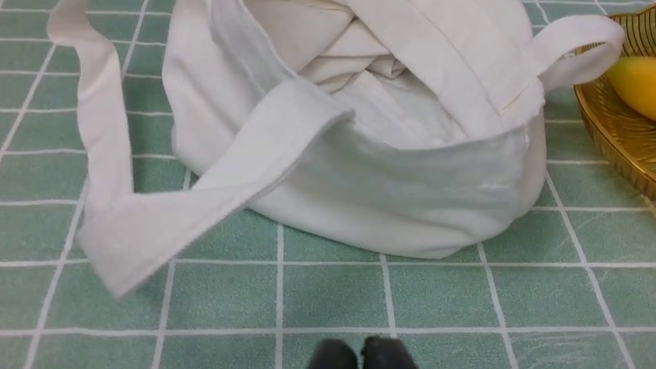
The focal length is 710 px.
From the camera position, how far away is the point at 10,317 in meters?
0.285

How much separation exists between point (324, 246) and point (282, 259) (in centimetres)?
2.0

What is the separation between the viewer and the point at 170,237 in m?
0.227

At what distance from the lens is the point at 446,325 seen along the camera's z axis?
0.293 m

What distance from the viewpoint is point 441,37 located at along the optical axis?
40.7 cm

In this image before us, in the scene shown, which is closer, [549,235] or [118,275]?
[118,275]

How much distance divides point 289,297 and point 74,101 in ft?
0.606

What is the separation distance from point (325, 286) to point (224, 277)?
4.4 cm

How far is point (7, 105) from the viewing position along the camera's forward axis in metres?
0.395

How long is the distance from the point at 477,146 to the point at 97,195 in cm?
17.9

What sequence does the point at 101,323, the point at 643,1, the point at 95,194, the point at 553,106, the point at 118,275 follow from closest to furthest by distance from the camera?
the point at 118,275 < the point at 101,323 < the point at 95,194 < the point at 553,106 < the point at 643,1

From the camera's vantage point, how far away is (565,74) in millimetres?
351

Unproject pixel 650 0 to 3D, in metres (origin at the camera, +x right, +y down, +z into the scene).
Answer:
(0.240, -0.137, 0.536)

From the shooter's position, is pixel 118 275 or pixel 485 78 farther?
pixel 485 78

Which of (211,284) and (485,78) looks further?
(485,78)

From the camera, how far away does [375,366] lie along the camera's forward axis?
0.102 metres

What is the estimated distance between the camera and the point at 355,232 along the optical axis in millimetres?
305

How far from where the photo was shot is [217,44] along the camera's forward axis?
324mm

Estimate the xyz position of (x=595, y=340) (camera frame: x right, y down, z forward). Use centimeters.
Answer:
(11.1, 6.5, 29.3)

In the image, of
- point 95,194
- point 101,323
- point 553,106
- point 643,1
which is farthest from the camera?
point 643,1

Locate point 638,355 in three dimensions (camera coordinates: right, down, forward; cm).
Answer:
(12.7, 7.0, 28.9)

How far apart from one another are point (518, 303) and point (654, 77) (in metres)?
0.178

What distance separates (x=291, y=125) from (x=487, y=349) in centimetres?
12.7
